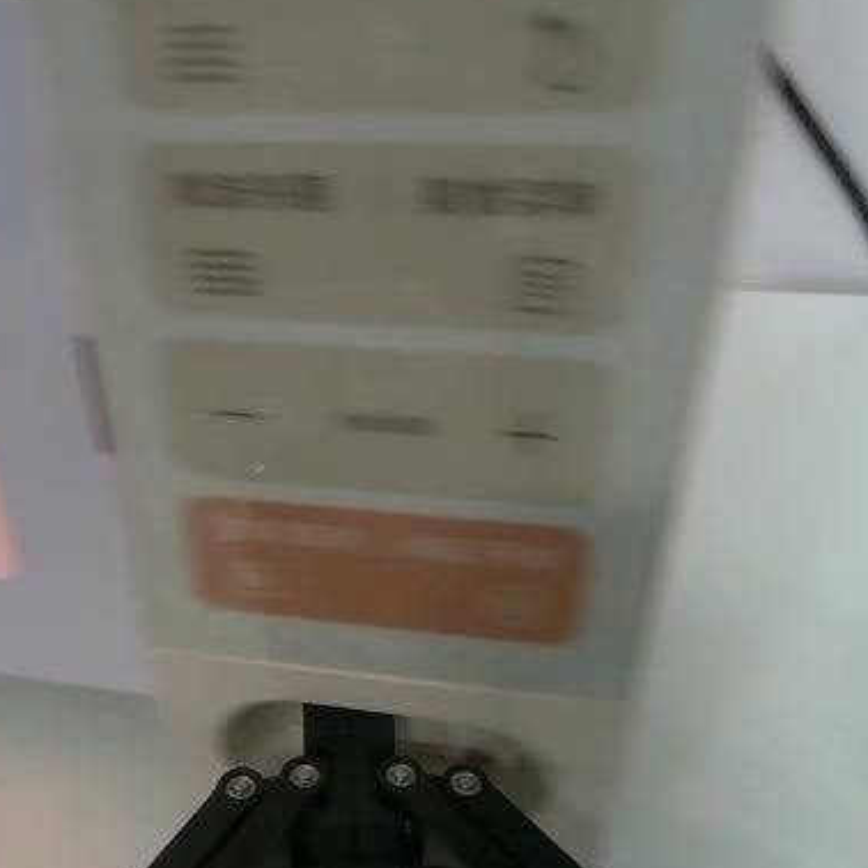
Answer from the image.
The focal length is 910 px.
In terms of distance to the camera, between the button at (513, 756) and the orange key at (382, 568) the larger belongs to the button.
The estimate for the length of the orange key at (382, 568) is 0.058 metres.
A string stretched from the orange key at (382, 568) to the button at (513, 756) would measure 0.051 metres.
